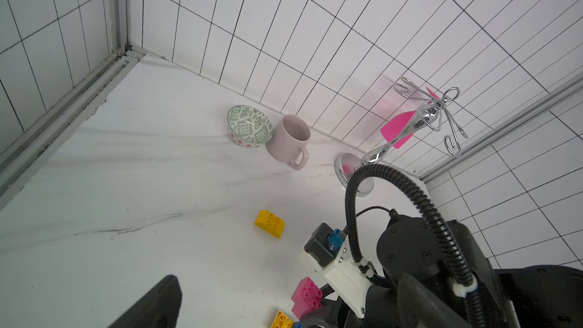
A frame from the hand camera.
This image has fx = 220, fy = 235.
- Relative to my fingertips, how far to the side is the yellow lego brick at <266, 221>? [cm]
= 3.8 left
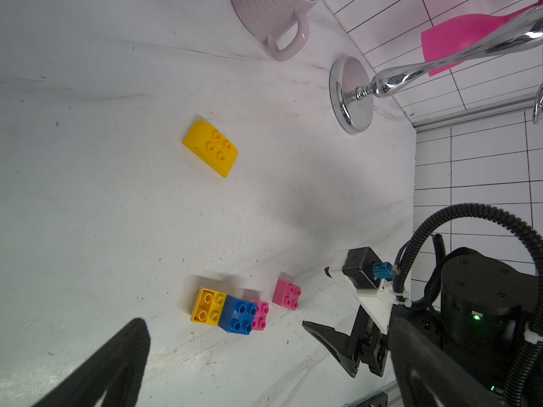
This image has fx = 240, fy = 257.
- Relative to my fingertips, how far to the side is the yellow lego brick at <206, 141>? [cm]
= 6.5 left
